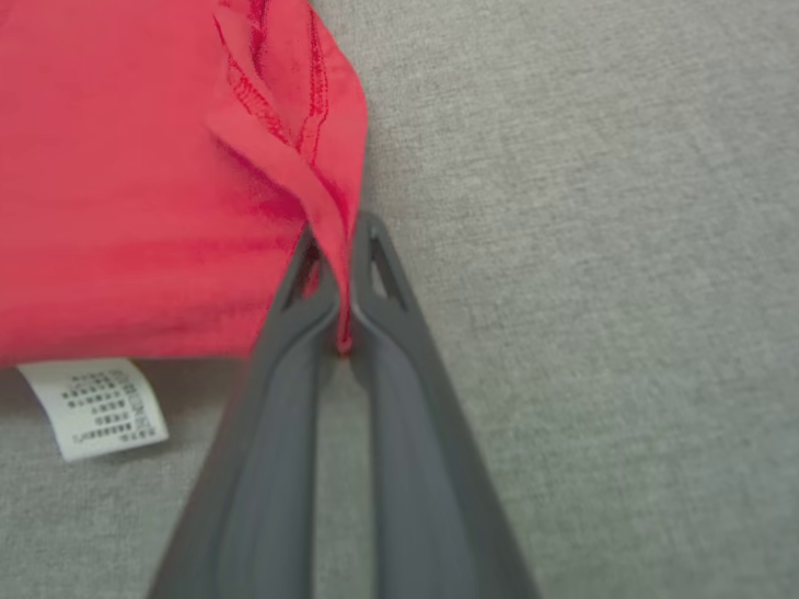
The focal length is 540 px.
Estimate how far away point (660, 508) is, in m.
0.100
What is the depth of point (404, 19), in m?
0.202
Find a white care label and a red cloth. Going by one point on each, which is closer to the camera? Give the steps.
White care label: pixel (96, 398), depth ≈ 12.7 cm
Red cloth: pixel (14, 179), depth ≈ 18.2 cm
Compare the depths: 12.7 < 18.2
Closer: white care label
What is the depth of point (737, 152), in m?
0.138
